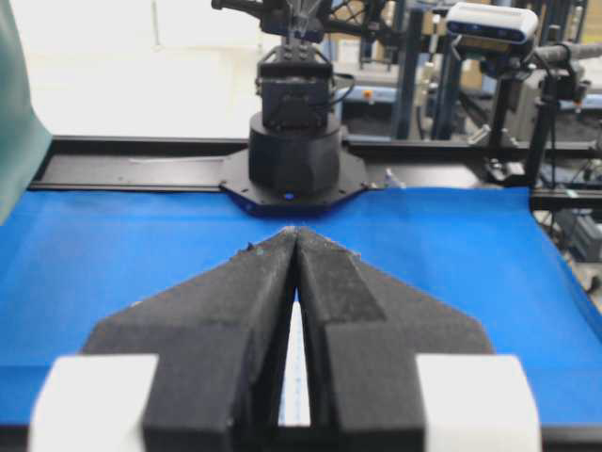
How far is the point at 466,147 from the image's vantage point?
3.236 ft

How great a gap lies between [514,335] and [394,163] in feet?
1.390

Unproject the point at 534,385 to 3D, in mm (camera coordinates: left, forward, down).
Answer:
(-224, 548, 150)

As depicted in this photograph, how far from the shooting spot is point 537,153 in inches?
33.71

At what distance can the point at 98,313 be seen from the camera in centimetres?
62.4

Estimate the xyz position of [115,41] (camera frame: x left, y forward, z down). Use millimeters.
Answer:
(1167, 3969, -1197)

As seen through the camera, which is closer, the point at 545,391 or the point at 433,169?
the point at 545,391

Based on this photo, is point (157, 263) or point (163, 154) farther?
point (163, 154)

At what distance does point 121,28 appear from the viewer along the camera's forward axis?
3.938 meters

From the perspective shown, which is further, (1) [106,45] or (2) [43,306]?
(1) [106,45]

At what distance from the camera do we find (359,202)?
843mm

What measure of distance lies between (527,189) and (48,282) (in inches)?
24.97

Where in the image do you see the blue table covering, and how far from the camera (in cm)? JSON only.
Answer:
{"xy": [113, 245], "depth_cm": 73.7}

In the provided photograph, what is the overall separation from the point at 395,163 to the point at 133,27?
343.5 cm

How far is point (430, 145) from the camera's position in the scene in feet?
3.255

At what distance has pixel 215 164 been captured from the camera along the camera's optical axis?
0.951 metres

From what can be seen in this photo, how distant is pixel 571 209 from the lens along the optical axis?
82.3 cm

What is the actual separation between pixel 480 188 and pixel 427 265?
202mm
